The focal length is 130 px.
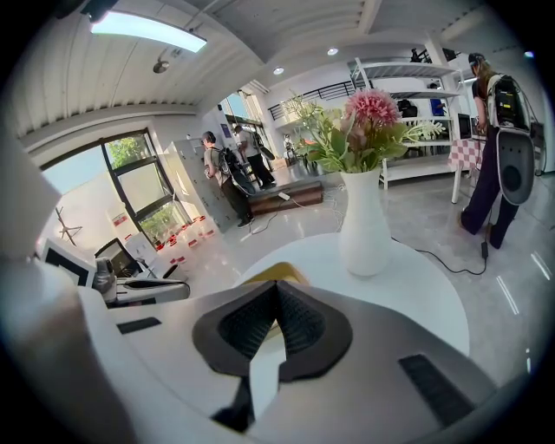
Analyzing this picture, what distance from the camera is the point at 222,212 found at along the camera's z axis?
2.361 meters

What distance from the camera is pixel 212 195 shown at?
87.03 inches

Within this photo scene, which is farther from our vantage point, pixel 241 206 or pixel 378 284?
pixel 241 206

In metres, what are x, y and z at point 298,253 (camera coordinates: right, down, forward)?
(0.054, 0.096, 0.354)

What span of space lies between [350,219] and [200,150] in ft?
8.939

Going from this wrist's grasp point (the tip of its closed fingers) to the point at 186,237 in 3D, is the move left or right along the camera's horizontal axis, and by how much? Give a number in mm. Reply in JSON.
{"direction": "left", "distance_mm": 1507}

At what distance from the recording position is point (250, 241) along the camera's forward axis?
1794 mm

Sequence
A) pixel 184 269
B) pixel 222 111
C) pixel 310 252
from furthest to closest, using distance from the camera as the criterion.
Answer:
pixel 222 111 > pixel 184 269 > pixel 310 252

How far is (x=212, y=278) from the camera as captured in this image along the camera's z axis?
52.43 inches

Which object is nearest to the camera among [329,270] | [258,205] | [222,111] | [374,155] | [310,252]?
[374,155]

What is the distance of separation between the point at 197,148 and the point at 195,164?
33.6 centimetres

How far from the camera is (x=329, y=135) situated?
145mm

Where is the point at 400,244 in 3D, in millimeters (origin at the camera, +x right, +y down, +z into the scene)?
(279, 59, 236)

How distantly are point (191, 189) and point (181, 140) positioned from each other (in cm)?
85.4

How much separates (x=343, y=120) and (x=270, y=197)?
261.2cm

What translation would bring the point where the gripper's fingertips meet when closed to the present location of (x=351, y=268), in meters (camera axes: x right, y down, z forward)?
(0.145, 0.041, 0.116)

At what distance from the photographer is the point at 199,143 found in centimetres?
200.2

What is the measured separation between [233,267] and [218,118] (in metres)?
3.971

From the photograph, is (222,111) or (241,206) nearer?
(241,206)

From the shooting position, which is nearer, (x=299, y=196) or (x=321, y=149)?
(x=321, y=149)

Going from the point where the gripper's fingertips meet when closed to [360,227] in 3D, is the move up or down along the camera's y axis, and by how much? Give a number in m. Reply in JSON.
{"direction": "up", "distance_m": 0.040}

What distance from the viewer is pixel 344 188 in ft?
7.305

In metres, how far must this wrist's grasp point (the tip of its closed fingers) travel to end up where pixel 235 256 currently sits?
1.645

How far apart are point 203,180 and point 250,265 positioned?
5.595 feet

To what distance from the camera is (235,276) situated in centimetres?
127.3

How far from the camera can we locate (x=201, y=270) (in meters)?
1.535

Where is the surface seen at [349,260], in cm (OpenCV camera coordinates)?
(13.0, 7.7, 22.1)
